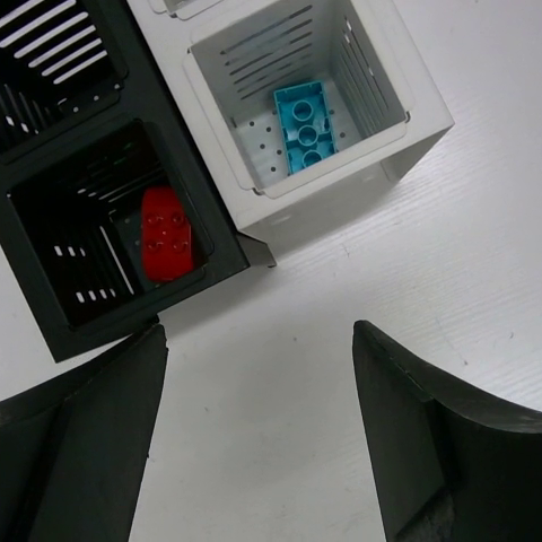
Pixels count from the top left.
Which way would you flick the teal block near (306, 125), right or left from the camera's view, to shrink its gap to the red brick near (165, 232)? left
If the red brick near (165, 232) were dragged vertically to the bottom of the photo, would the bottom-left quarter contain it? yes
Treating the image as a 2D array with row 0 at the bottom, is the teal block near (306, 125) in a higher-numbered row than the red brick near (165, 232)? yes
